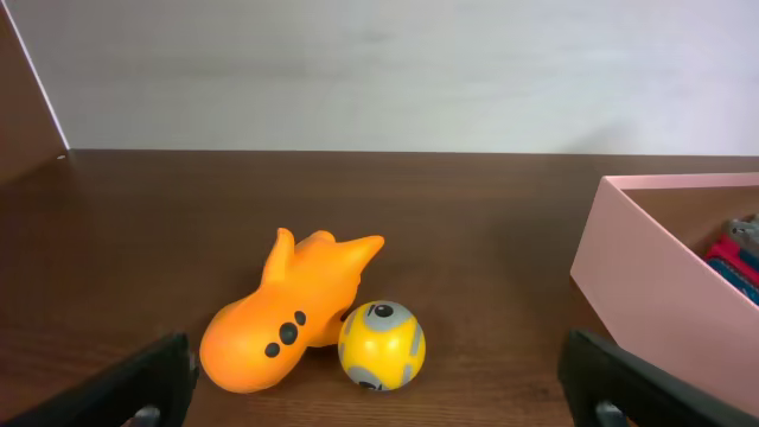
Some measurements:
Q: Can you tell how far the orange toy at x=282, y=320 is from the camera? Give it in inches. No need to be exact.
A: about 10 in
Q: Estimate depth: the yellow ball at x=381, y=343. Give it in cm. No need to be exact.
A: about 23 cm
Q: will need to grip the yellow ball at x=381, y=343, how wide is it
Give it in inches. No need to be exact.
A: about 2 in
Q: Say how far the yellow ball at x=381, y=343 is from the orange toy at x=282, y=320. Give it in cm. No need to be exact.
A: about 7 cm
